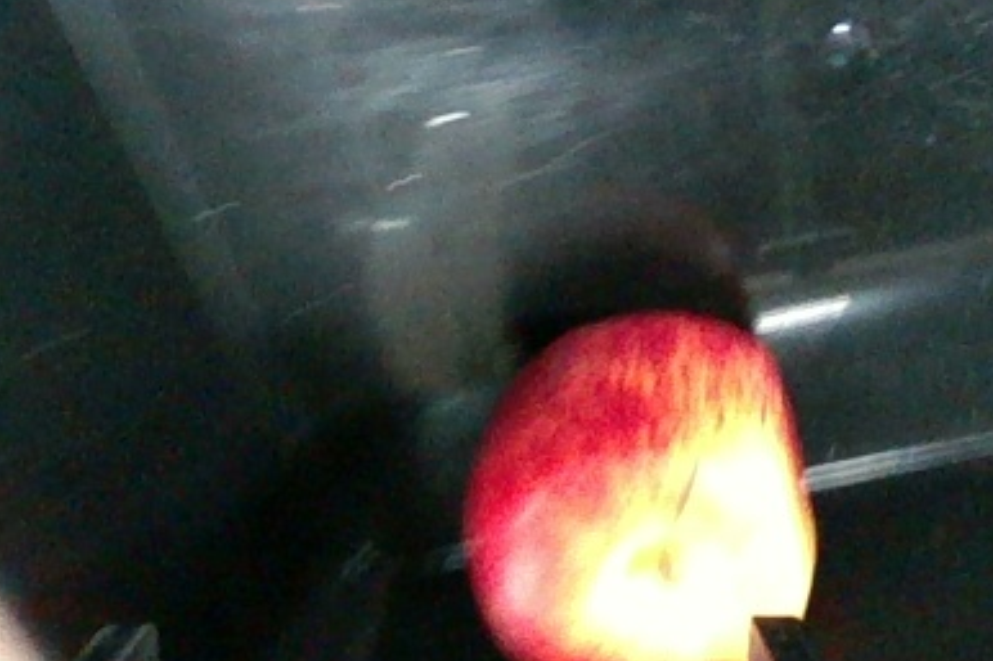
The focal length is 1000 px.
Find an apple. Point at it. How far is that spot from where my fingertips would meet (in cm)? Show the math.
Where the fingertips would meet: pixel (460, 642), depth ≈ 16.4 cm
Apple: pixel (636, 510), depth ≈ 19.3 cm
Forward = object depth − fingertip depth = 19.3 − 16.4 = 2.9 cm
Right of the fingertips ≈ 3.2 cm
Down from the fingertips ≈ -1.5 cm
Total distance = √(forward² + right² + down²) = √(2.9² + 3.2² + (-1.5)²) = 4.6 cm
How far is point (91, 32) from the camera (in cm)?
20.8
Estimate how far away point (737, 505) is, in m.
0.193
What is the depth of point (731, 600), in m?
0.197
